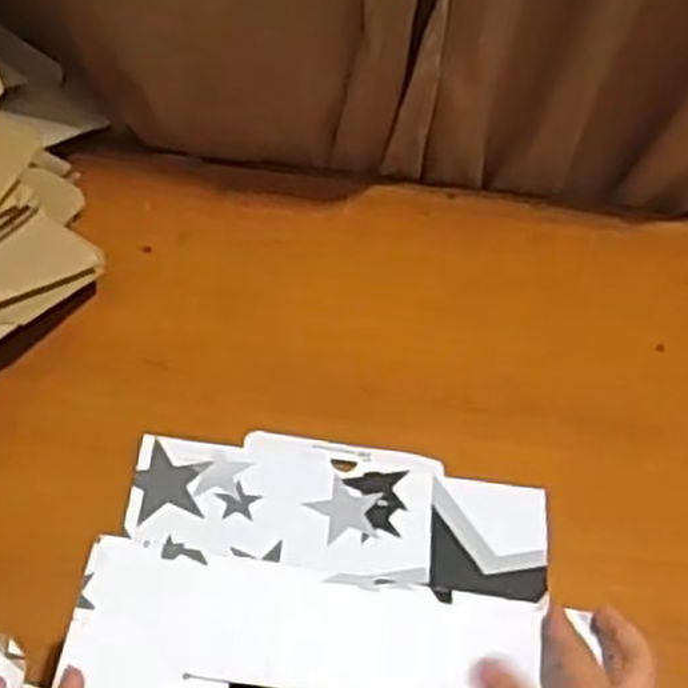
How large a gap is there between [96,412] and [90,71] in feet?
0.983

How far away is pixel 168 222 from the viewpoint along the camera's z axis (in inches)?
33.80

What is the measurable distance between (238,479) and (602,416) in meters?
0.282

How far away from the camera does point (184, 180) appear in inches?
35.03

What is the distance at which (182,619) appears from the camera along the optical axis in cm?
52.5

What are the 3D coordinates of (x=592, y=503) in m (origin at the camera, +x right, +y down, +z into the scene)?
(0.173, 0.113, 0.756)

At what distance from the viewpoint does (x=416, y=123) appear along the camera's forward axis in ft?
2.834

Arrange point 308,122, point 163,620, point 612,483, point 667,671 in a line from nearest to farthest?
point 163,620 < point 667,671 < point 612,483 < point 308,122

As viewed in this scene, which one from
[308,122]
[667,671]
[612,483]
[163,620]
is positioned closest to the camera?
[163,620]

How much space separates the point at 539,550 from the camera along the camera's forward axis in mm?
693

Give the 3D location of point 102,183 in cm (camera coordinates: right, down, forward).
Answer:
(-19.9, -13.1, 86.1)

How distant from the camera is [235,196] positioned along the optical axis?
889 millimetres

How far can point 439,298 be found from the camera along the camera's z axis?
852mm

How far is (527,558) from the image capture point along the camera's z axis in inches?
27.16

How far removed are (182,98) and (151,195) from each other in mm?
82

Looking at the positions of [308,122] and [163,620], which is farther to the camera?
[308,122]

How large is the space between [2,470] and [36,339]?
12.3 centimetres

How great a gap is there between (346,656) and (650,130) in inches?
21.06

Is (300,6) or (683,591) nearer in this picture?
(683,591)

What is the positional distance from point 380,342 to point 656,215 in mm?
283

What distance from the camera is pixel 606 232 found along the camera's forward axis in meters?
0.908

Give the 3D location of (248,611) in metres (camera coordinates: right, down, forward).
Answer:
(-0.049, 0.138, 0.533)

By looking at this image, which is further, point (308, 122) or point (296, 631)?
point (308, 122)
